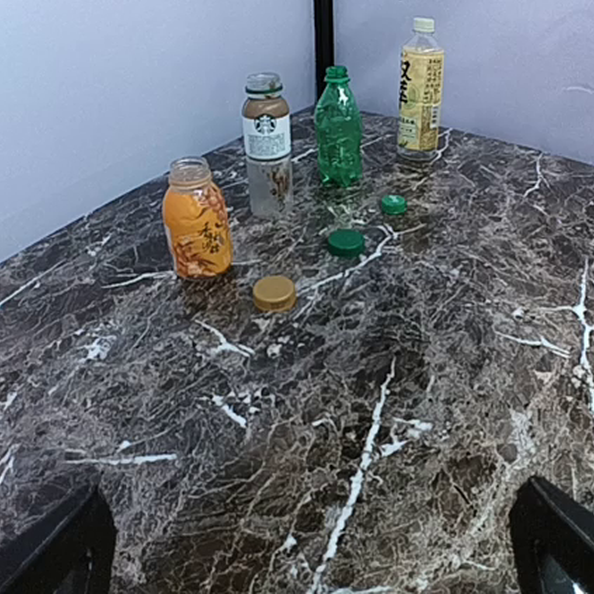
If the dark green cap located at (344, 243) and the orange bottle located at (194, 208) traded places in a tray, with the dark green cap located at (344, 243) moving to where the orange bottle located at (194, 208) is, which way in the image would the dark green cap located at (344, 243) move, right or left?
left

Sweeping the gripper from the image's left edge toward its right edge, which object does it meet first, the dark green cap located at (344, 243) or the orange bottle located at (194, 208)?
the orange bottle

